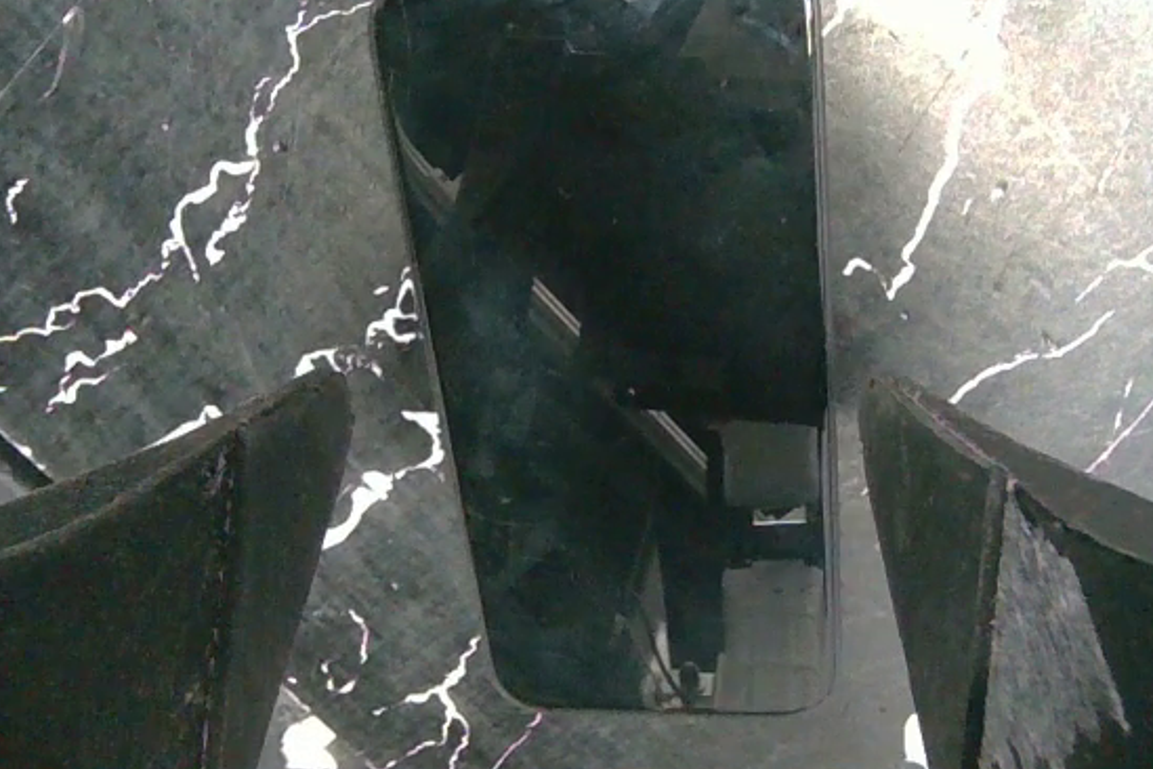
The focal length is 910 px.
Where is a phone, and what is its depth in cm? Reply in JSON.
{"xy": [599, 70], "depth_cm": 14.4}
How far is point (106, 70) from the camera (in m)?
0.161
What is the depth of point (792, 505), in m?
0.169
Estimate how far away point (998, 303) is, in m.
0.157
